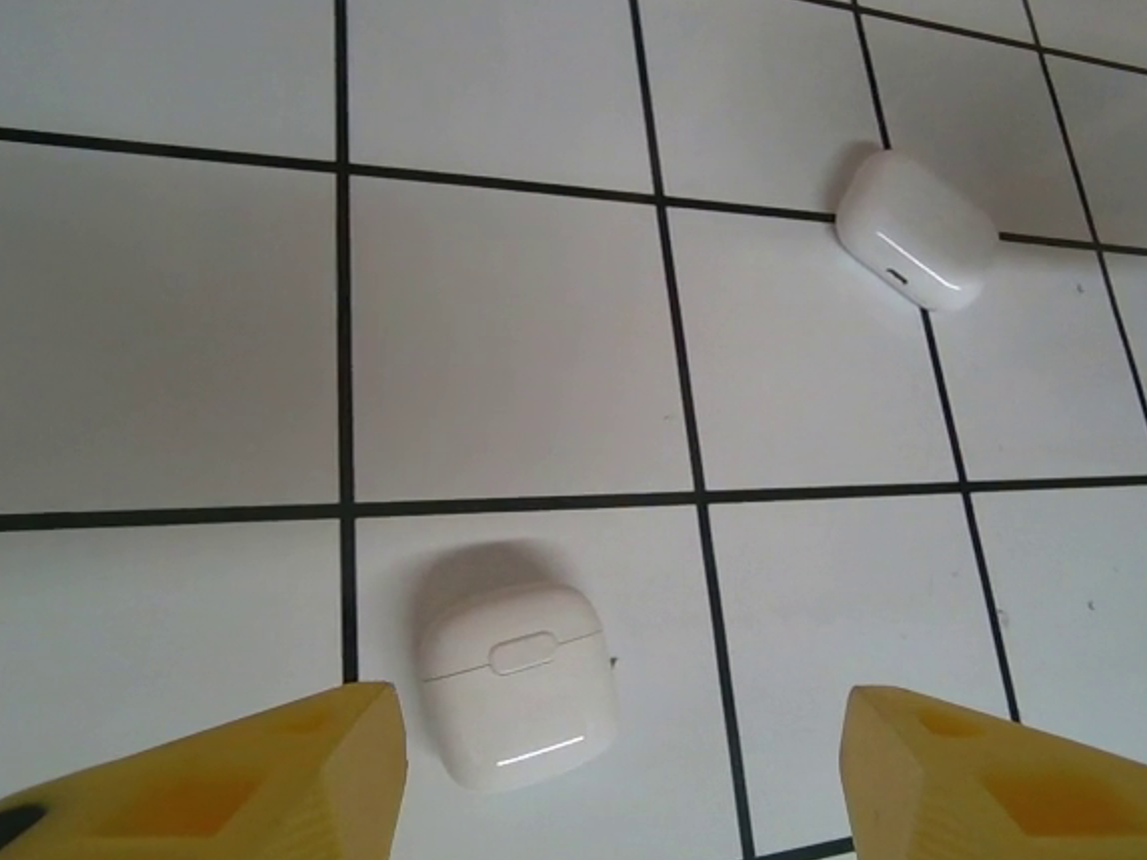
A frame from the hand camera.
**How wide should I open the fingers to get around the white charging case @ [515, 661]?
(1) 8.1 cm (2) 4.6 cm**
2

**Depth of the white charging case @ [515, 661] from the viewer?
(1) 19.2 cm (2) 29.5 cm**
1

